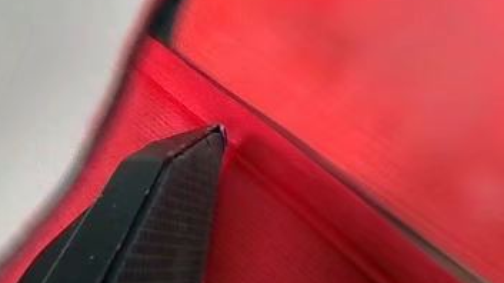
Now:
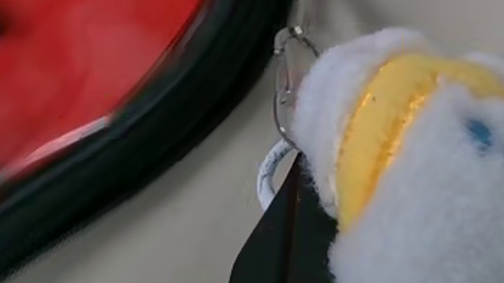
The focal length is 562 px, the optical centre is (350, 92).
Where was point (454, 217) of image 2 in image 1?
out of view
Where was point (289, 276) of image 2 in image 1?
on the gripper
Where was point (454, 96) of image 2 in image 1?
out of view
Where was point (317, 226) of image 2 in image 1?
on the gripper
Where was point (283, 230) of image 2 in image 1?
on the gripper
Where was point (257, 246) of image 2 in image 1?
on the gripper
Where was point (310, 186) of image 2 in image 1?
on the gripper
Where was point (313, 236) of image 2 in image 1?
on the gripper
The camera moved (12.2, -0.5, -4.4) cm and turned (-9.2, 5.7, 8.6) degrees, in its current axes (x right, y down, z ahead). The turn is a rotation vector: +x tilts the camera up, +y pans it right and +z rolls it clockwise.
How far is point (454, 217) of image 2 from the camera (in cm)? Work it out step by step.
Match in image 1: out of view, so can't triangulate
Depth: about 5.9 cm
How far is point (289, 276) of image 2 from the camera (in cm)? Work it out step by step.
Match in image 1: it moves with the camera, so can't triangulate
Depth: about 6.3 cm
